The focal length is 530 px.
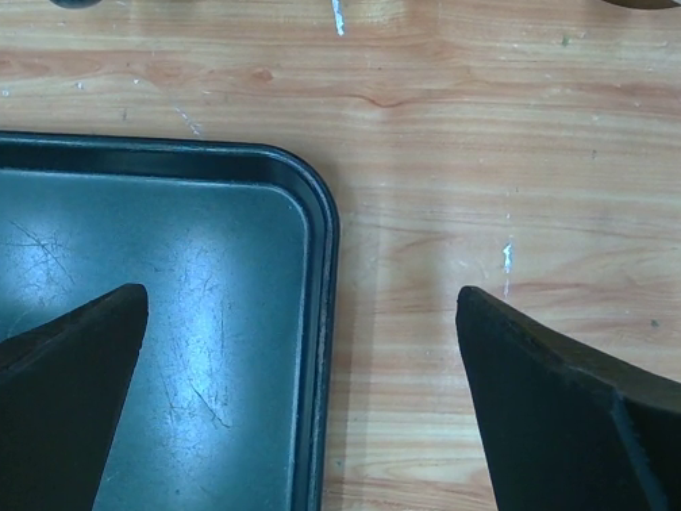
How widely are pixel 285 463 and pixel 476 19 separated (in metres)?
0.227

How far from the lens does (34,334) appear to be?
10.2 cm

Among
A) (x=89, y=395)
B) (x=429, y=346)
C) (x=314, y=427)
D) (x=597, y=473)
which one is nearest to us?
(x=597, y=473)

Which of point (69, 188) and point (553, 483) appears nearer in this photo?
point (553, 483)

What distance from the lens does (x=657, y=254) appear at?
242 mm

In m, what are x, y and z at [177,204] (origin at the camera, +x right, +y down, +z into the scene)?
(-0.079, -0.025, 0.251)

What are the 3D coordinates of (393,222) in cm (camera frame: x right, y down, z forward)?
(2.5, -1.6, 24.8)

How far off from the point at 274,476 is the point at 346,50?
0.205 meters

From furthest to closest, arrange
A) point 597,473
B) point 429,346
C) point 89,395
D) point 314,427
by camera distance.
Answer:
point 429,346, point 314,427, point 89,395, point 597,473

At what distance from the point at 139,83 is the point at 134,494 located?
20.1cm

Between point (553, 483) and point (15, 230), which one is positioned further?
point (15, 230)

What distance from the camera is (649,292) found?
24.3 cm

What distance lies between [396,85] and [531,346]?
175mm

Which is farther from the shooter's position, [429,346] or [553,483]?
[429,346]

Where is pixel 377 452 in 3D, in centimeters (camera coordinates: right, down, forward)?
(1.7, 9.2, 25.0)

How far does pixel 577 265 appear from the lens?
24.4 cm

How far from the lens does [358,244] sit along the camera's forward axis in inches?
9.79

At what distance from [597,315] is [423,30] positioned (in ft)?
0.508

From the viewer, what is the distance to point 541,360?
0.316 feet

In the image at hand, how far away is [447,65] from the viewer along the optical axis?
244 mm

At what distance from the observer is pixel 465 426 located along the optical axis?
24.8cm

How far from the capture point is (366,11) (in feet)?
0.806

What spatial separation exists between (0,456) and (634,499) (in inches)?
3.66
